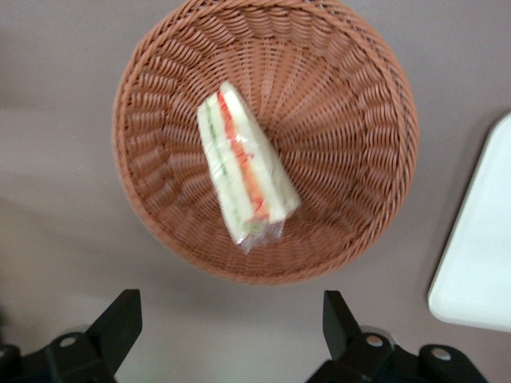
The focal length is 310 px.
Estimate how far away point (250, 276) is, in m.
0.351
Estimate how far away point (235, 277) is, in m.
0.352
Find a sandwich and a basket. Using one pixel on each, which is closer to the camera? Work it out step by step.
Sandwich: at (243, 171), depth ≈ 25.9 cm
Basket: at (335, 96), depth ≈ 30.8 cm
Compare the depths: 25.9 < 30.8
Closer to the camera: sandwich
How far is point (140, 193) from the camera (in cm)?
33.3
